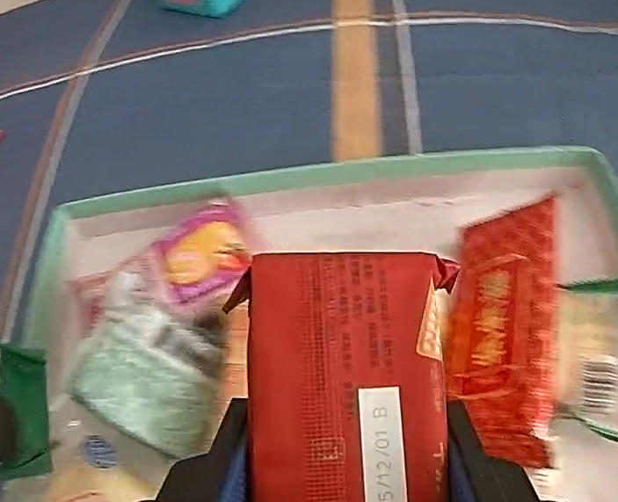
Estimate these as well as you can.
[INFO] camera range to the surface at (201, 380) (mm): 215
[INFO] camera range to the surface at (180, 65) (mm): 362
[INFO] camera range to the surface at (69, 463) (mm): 194
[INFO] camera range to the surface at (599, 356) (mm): 197
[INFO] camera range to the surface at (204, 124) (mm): 327
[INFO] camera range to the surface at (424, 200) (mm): 275
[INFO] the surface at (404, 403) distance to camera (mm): 100
